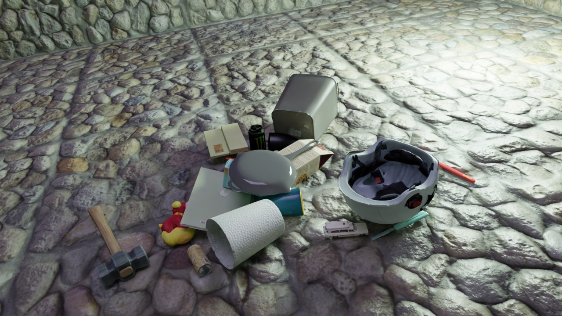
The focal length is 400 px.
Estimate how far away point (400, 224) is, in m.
1.038
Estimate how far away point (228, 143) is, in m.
1.418
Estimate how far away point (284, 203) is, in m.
1.078
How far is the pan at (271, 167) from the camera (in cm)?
117.8
